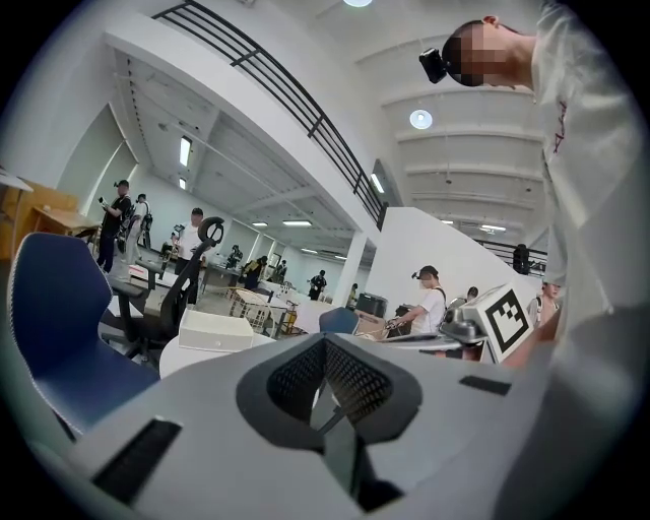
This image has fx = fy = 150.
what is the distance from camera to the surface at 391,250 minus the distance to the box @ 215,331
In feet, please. Around 11 feet deeper.
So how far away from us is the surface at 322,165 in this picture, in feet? Approximately 7 feet.
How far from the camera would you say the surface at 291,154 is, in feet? Around 6 feet.
